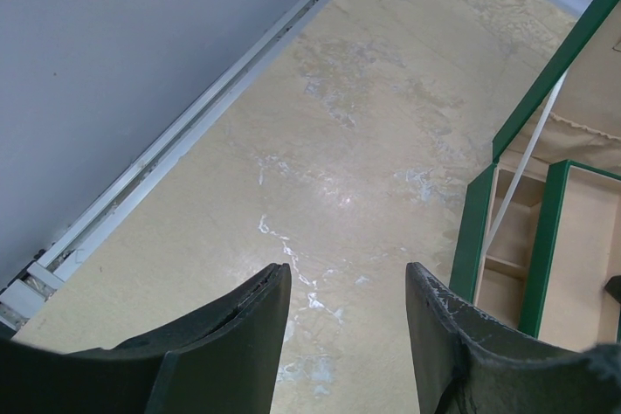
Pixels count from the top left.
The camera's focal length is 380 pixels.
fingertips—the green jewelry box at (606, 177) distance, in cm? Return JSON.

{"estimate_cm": 26.4}

